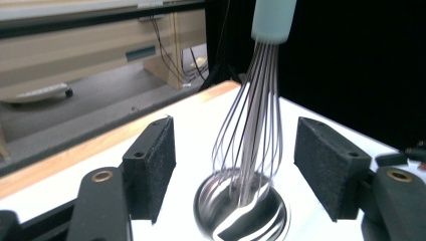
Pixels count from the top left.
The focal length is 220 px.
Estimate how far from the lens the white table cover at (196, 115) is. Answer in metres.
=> That's 0.520 m.
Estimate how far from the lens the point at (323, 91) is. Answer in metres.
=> That's 0.923 m.
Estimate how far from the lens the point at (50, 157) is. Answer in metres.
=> That's 0.427 m.
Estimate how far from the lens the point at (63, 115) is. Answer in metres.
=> That's 1.480 m.
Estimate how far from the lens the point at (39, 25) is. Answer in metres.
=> That's 0.781 m.
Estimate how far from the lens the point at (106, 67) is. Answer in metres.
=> That's 1.329 m.
